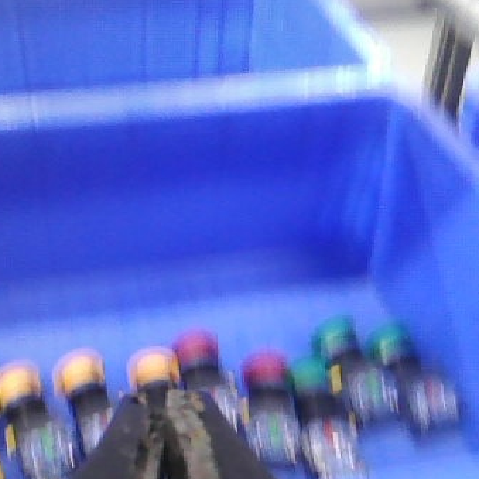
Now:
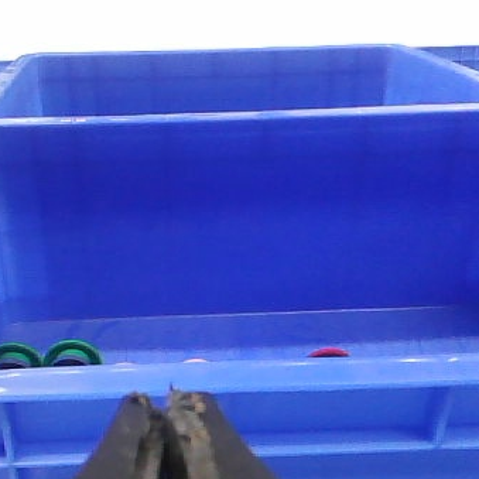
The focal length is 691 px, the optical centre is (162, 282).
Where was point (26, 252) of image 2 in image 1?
out of view
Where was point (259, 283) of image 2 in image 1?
[135, 250]
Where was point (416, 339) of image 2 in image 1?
[272, 294]
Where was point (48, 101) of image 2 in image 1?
out of view
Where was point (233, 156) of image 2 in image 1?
[104, 149]
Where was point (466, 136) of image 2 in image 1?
[318, 120]
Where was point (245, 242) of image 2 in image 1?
[120, 219]
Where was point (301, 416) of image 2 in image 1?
out of view
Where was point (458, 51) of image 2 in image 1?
out of view
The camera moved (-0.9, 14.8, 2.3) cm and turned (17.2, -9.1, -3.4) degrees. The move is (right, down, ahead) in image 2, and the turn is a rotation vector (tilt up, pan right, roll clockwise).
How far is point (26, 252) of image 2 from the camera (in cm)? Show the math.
Match in image 1: out of view, so can't triangulate
Estimated depth: about 52.3 cm
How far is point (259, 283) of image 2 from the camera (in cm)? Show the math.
Match in image 1: (135, 250)
Lens distortion: small
With the camera's turn undone = (135, 250) rotated by (-17.2, 9.1, 3.4) degrees = (242, 464)
Parallax in y = 464 - 283 = 181 px
Pixels from centre = 464 - 282 = 182 px
Depth = (focal length * move down - pixels from centre * move ahead) / parallax = (691 * 14.8 - 182 * 2.3) / 181 = (10226.8 - 418.6) / 181 = 9808.2 / 181 = 54.2 cm
